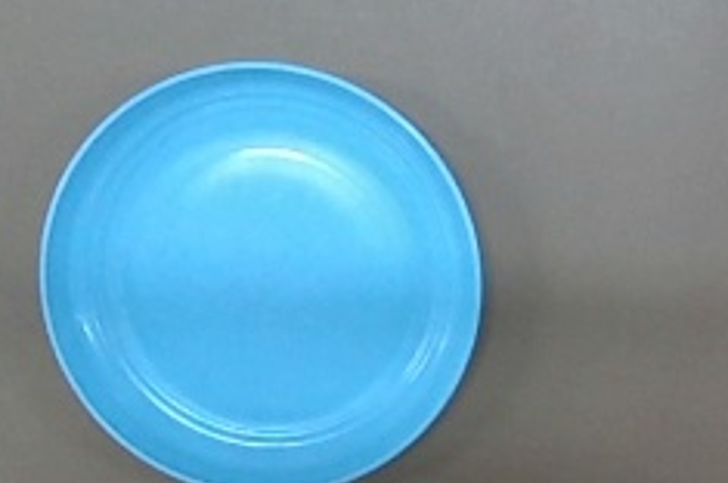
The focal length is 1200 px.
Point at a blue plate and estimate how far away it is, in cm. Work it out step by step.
Location: (261, 246)
Edges: (41, 278), (481, 278)
Size in the image = 481 - 41 = 440 px
True size ~ 19.7 cm
Distance from the camera = focal length * true size / size in the image = 1200 * 19.7 / 440 = 53.7 cm
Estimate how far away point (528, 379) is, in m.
0.569
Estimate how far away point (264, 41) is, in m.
0.540
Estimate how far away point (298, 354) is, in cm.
55.9
